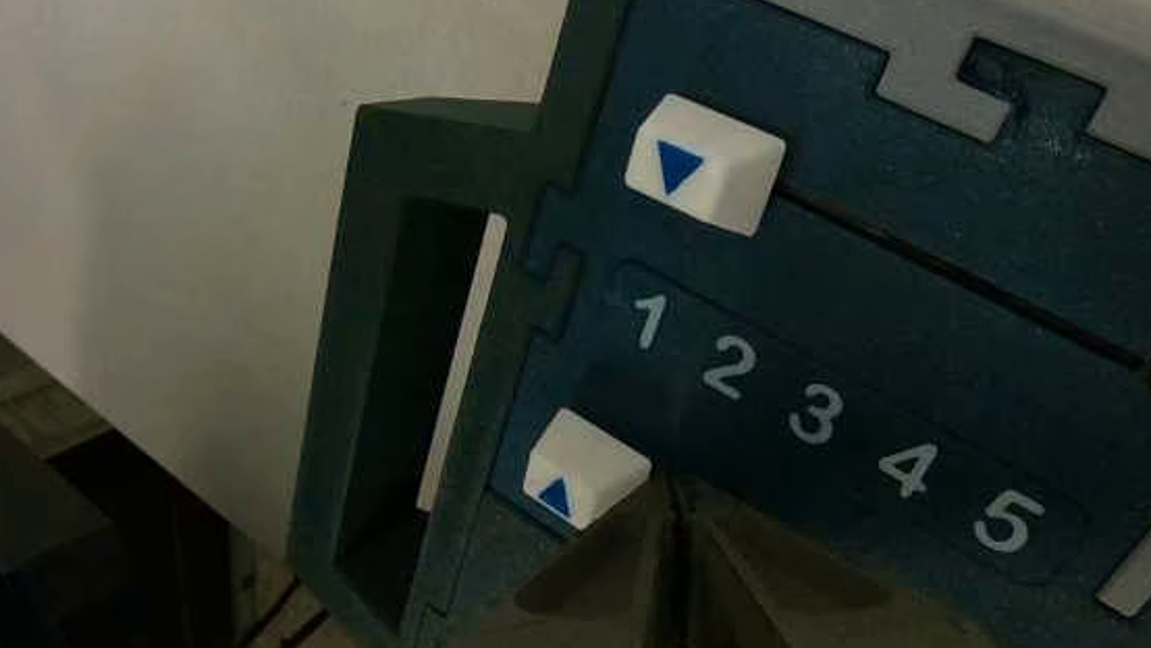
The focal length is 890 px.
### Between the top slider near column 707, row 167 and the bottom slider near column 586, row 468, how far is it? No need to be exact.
5 cm

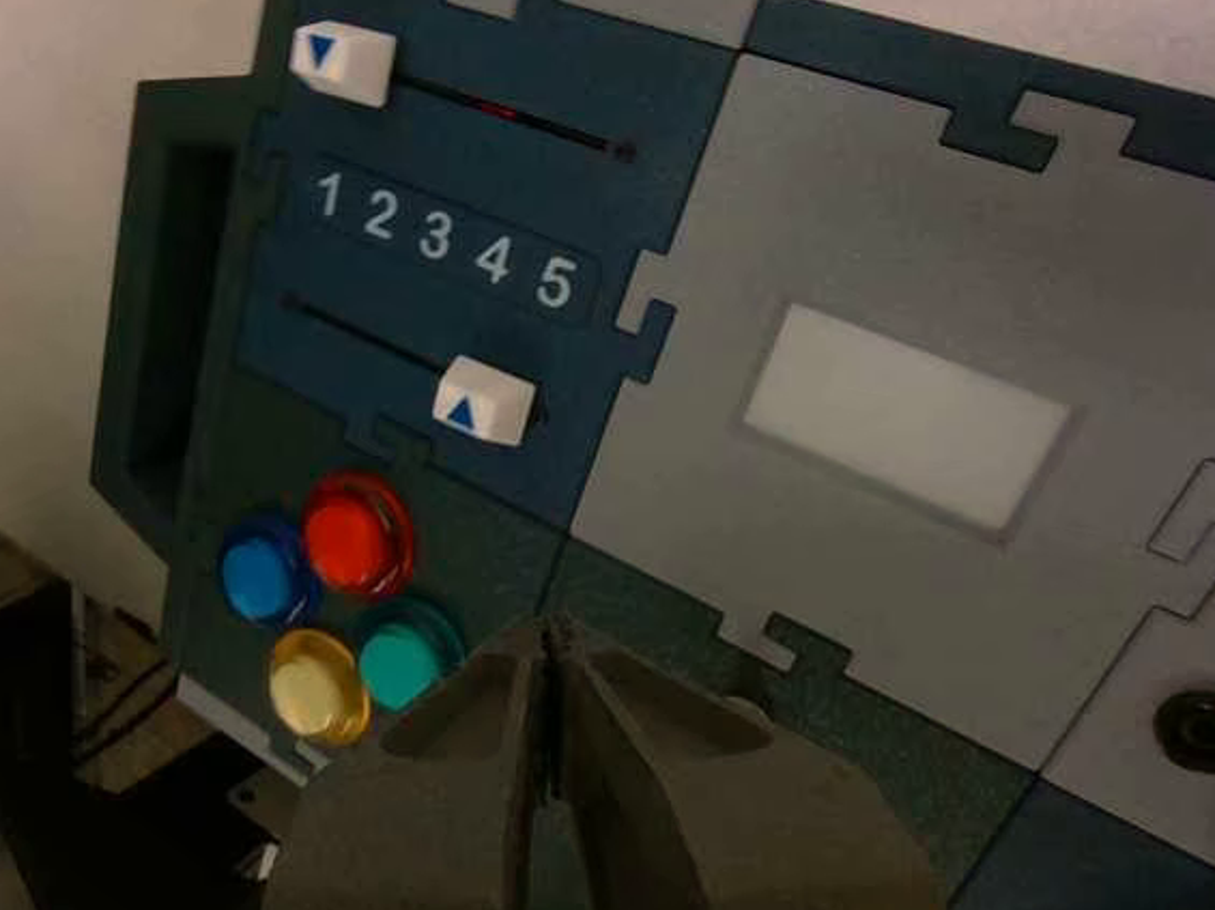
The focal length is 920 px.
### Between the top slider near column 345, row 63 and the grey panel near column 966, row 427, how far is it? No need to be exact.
13 cm

